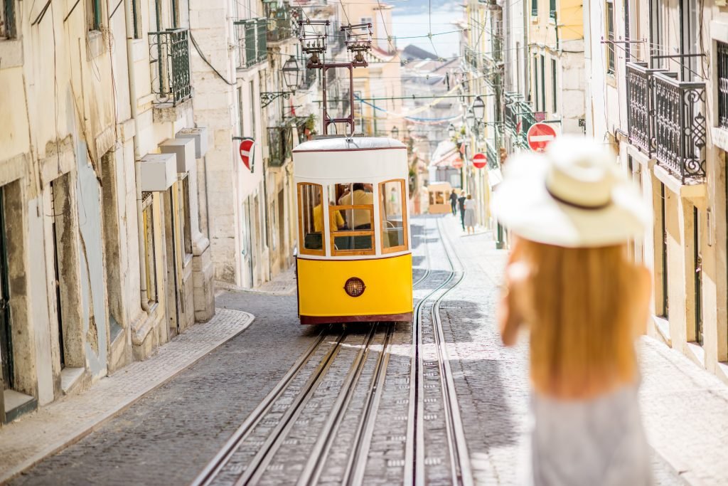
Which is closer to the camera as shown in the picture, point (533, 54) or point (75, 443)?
point (75, 443)

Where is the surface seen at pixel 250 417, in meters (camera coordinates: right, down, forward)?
(-0.94, 1.45, 9.52)

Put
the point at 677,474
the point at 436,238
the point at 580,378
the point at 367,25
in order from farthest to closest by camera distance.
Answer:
the point at 436,238, the point at 367,25, the point at 677,474, the point at 580,378

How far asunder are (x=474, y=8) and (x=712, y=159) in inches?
1710

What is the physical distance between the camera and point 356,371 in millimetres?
12367

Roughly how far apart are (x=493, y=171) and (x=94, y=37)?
80.2 ft

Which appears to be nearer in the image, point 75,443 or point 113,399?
point 75,443

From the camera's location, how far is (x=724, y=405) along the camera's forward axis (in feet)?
31.5

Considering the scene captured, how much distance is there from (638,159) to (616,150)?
133 inches

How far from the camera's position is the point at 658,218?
1478 cm

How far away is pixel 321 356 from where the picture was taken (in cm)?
1355

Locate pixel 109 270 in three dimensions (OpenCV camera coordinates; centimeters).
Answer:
(-287, 30, 1290)

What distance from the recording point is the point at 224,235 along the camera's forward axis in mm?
23906

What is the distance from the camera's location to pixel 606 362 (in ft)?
11.8

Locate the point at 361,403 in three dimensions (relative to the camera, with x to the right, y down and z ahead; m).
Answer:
(-0.02, 1.45, 10.32)

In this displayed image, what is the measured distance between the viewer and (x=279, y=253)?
109 feet

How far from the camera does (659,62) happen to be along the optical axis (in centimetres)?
1446

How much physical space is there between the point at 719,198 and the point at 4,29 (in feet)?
21.8

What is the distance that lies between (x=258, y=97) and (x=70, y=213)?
19.0 meters

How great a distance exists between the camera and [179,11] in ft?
62.5

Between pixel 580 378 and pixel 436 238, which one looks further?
pixel 436 238

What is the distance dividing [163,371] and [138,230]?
7.63ft

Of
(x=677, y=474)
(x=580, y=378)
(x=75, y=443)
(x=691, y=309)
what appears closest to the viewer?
(x=580, y=378)
